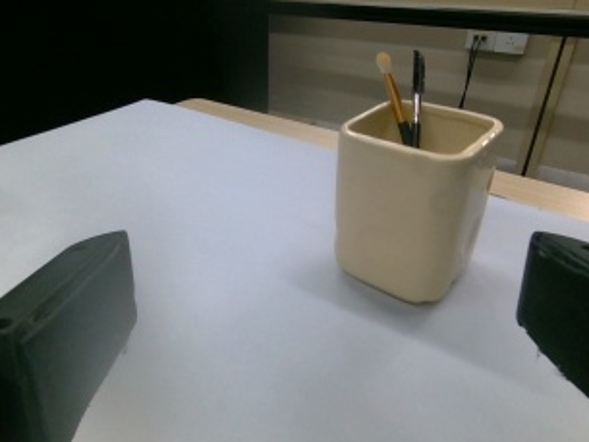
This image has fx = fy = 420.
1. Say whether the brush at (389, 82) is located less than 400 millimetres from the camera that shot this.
Yes
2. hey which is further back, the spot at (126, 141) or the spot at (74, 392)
The spot at (126, 141)
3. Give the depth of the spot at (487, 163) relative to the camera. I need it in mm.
247 millimetres
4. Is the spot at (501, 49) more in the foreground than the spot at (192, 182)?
No
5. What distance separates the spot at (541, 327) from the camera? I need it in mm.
85 millimetres
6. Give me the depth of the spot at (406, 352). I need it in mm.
251 millimetres
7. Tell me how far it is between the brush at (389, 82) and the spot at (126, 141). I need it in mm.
373 millimetres
